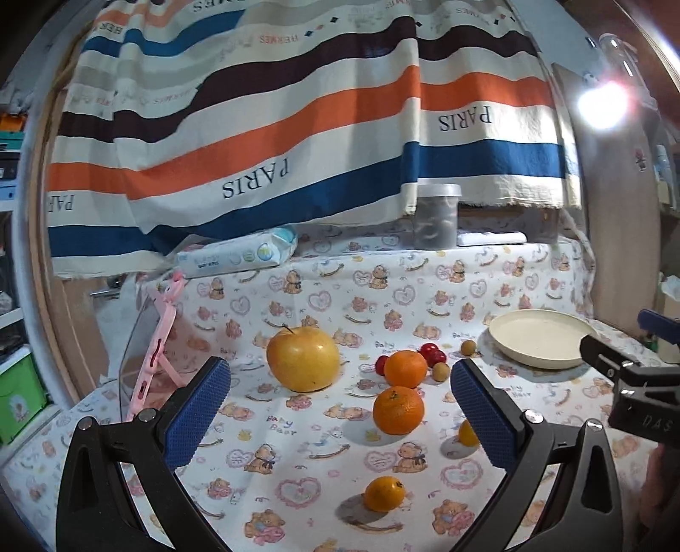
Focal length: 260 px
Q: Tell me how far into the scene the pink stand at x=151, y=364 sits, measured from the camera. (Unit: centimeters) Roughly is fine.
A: roughly 20 cm
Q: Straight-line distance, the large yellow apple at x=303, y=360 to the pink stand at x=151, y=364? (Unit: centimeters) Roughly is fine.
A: roughly 17 cm
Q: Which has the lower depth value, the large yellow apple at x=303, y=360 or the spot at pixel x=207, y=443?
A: the spot at pixel x=207, y=443
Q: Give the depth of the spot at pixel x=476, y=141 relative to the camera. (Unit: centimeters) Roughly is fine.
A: roughly 37 cm
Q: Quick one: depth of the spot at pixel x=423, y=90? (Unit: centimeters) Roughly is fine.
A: roughly 39 cm
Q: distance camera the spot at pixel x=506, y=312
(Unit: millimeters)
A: roughly 406 mm
